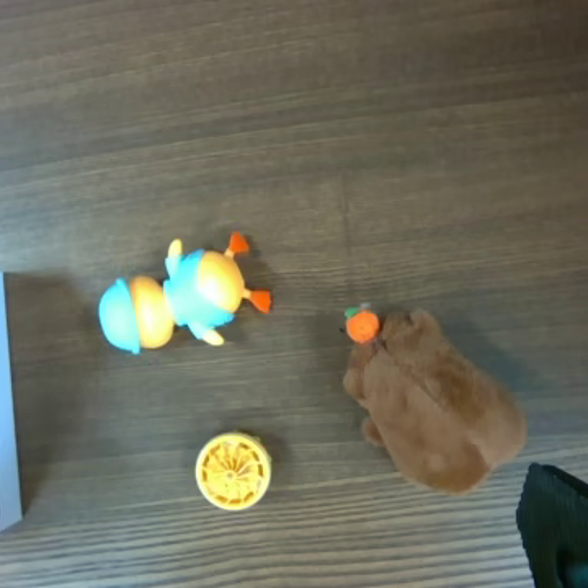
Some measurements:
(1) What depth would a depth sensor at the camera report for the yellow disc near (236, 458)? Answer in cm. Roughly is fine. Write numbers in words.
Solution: thirty-six centimetres
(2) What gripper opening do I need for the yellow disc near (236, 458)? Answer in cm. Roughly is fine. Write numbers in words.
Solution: five centimetres
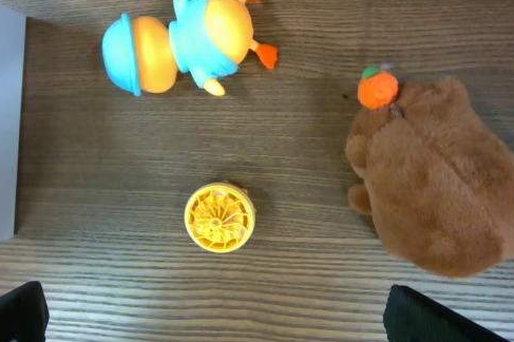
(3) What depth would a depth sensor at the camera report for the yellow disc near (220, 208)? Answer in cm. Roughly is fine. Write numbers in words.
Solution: twenty-five centimetres
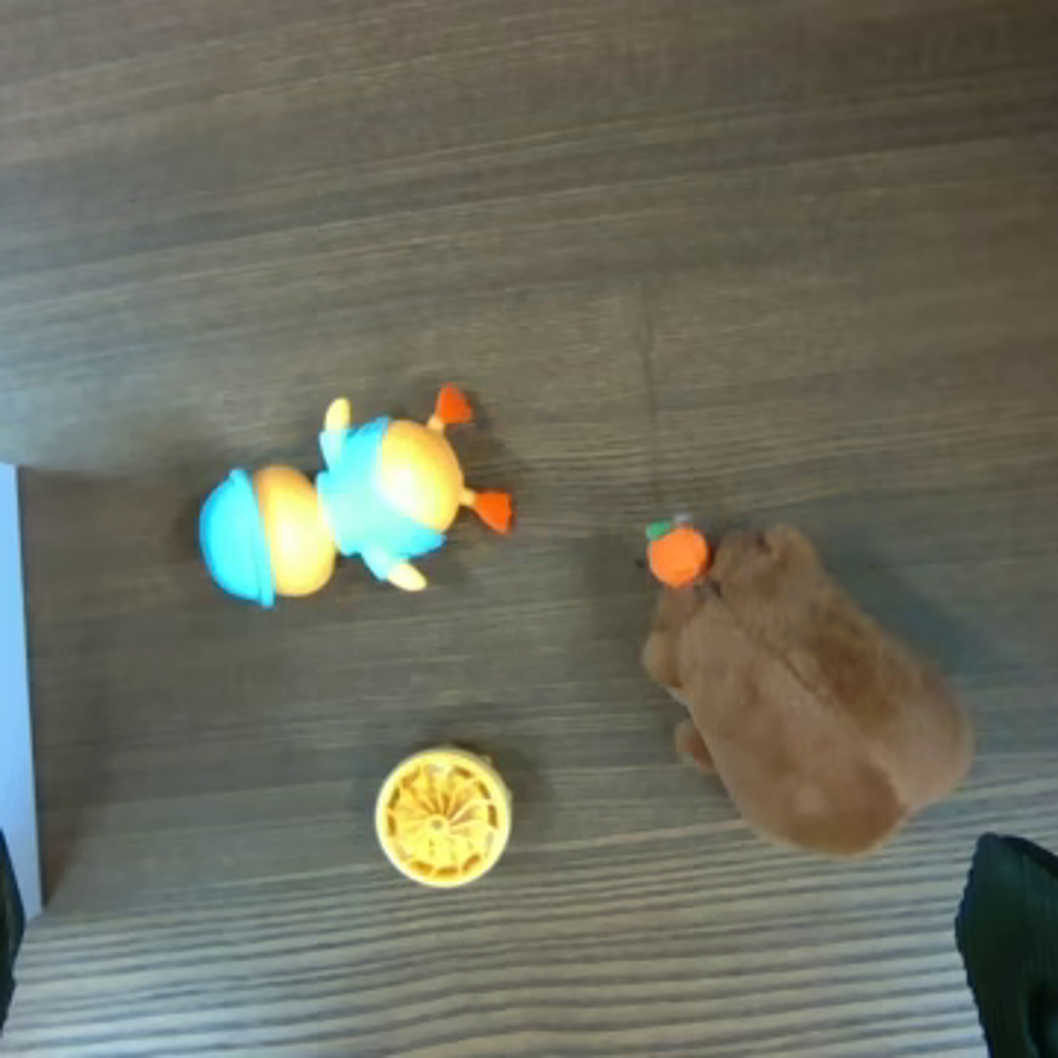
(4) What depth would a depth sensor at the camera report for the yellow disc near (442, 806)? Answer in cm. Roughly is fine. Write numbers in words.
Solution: thirty-six centimetres
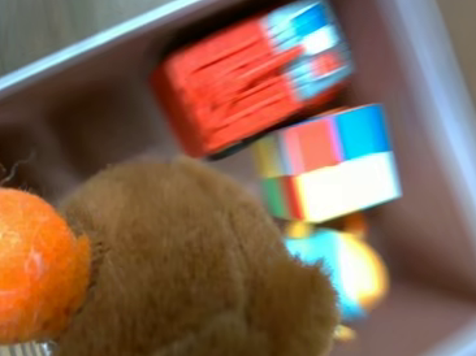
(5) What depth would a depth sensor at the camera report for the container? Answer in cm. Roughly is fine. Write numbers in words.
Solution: twenty-three centimetres
